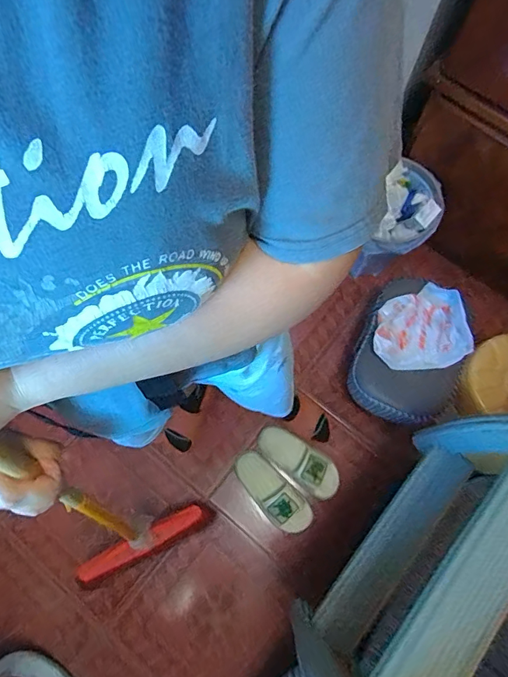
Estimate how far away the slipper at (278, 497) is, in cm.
113.8
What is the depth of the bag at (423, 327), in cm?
105.0
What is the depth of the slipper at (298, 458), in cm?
116.3
